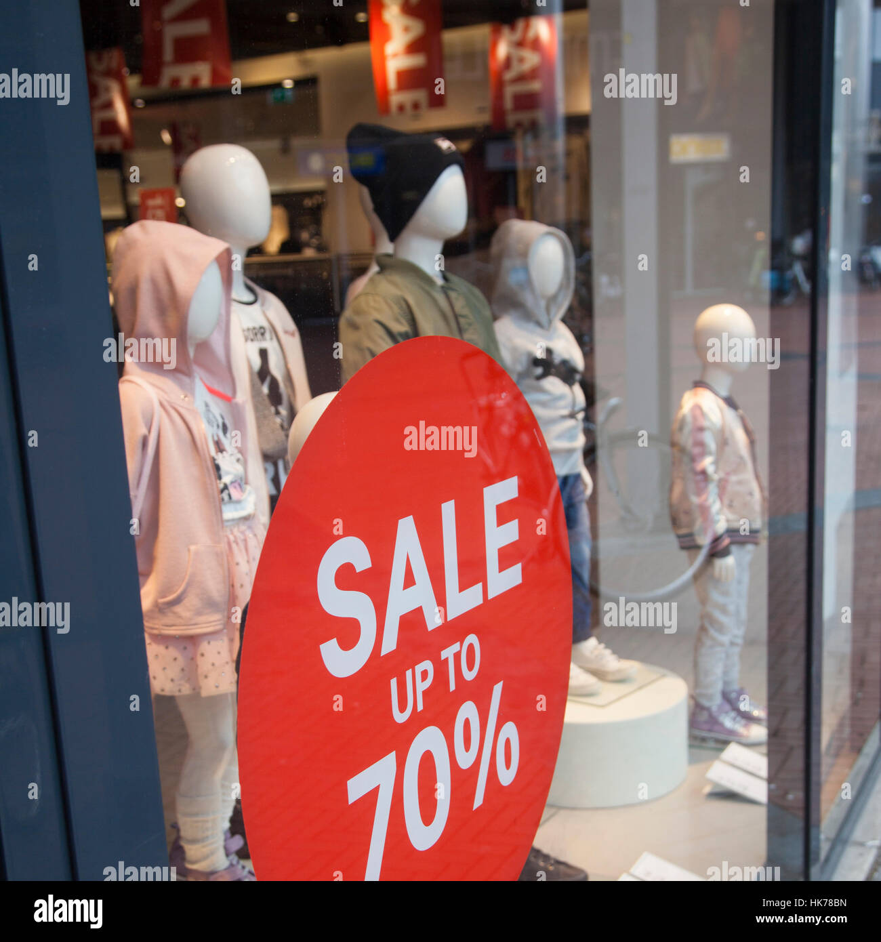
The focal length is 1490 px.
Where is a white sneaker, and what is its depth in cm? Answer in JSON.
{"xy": [601, 661], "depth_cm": 380.3}
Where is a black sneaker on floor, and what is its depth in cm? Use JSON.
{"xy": [549, 869], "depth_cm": 312.2}
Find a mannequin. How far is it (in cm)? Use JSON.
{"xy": [188, 514], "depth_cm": 235.0}
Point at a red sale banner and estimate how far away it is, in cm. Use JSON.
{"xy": [408, 631], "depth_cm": 242.9}
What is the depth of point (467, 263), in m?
2.88
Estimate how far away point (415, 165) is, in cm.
261.0
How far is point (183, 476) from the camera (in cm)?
234.8
